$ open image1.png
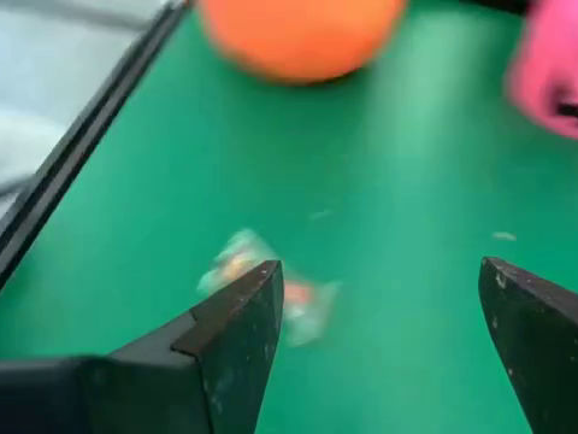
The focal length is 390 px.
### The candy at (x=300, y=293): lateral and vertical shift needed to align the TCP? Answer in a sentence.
Aiming the tool tip at the candy at (x=300, y=293) without moving forward requires 34 mm left and 66 mm down.

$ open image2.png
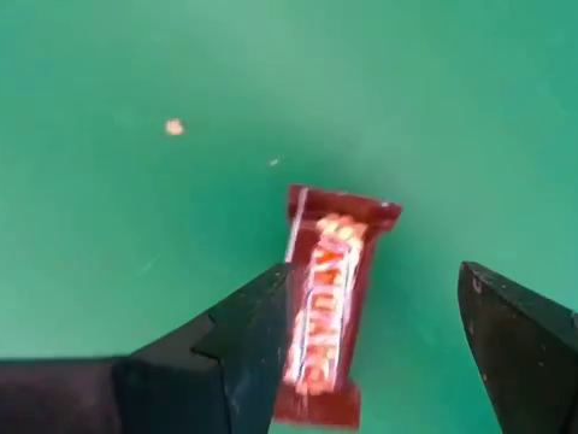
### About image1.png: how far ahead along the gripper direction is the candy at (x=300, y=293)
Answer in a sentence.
Depth-wise, along the approach, the candy at (x=300, y=293) lies in front of the fingers by 99 mm.

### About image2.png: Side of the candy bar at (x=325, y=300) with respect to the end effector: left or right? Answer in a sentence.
To reach the candy bar at (x=325, y=300), the hand has to go left.

